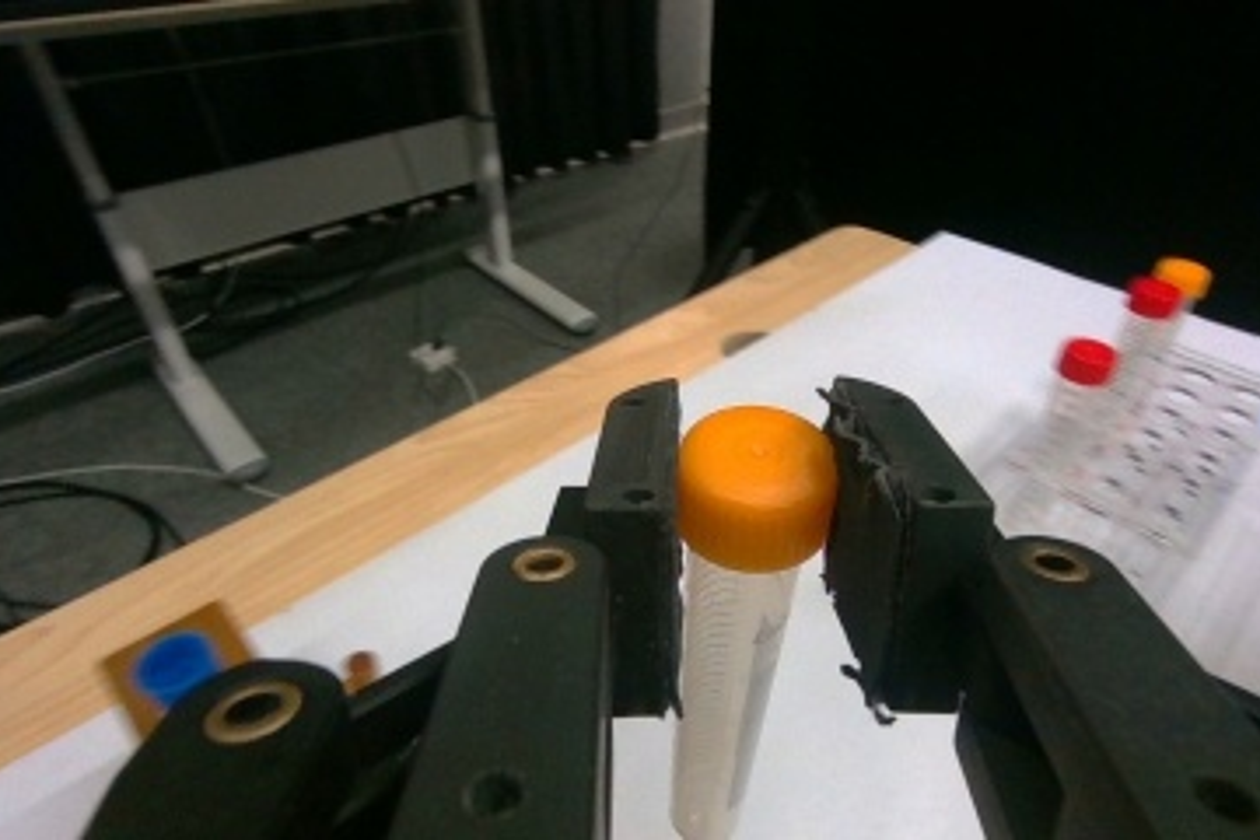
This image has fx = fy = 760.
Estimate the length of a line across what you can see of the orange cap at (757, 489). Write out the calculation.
True size ≈ 2.1 cm
Endpoints: (757, 407), (757, 572)
Apparent size = 572 - 407 = 165 px
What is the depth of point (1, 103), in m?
1.53
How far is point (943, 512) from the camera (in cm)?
7.3
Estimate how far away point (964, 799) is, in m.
0.28
